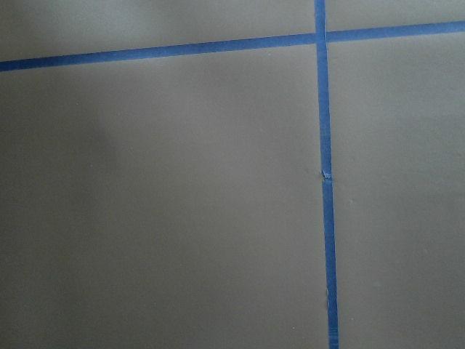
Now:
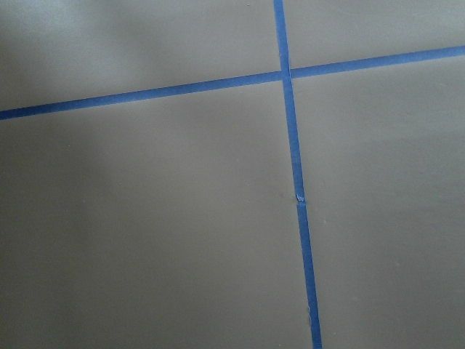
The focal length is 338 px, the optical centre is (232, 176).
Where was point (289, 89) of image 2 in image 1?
[323, 54]
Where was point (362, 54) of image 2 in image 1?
[407, 19]
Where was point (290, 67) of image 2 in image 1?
[326, 30]
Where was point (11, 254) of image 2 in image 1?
[10, 219]
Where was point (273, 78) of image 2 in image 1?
[306, 41]
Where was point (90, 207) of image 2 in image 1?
[98, 172]
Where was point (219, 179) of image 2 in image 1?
[239, 150]
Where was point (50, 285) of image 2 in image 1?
[52, 253]
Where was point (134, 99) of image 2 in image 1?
[150, 56]
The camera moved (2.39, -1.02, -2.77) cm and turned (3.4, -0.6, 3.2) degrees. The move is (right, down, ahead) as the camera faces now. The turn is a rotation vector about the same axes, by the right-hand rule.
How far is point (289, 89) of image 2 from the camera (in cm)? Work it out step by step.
In image 1: (323, 54)
Lens distortion: small
Corrected for the turn = (323, 54) rotated by (-3.4, 0.6, -3.2) degrees = (319, 71)
Shift in x = 319 - 289 = 30 px
Pixels from centre = 319 - 232 = 87 px
Depth = (focal length · move right - pixels from centre · move ahead) / shift = (338 · 2.39 - 87 · (-2.77)) / 30 = (807.82 - (-240.99)) / 30 = 1048.81 / 30 = 35.0 cm
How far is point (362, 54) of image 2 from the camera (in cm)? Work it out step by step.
In image 1: (407, 19)
Lens distortion: small
Corrected for the turn = (407, 19) rotated by (-3.4, 0.6, -3.2) degrees = (399, 33)
Shift in x = 399 - 362 = 37 px
Pixels from centre = 399 - 232 = 167 px
Depth = (focal length · move right - pixels from centre · move ahead) / shift = (338 · 2.39 - 167 · (-2.77)) / 37 = (807.82 - (-462.59)) / 37 = 1270.41 / 37 = 34.3 cm
